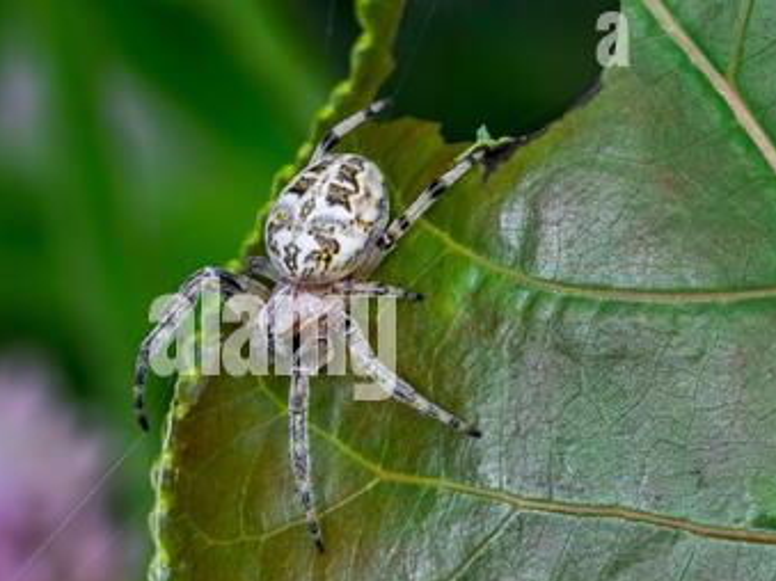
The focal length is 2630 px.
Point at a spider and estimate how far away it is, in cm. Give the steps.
Pixel: (317, 271)
Edges: (307, 527), (385, 101)
Size in the image = √((385 − 307)² + (527 − 101)²) = 433 px
Actual size ≈ 2.7 cm
Depth = focal length × actual size / size in the image = 2630 × 2.7 / 433 = 16.4 cm
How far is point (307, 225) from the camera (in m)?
0.167
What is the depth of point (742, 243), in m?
0.142
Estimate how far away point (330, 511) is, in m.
0.148
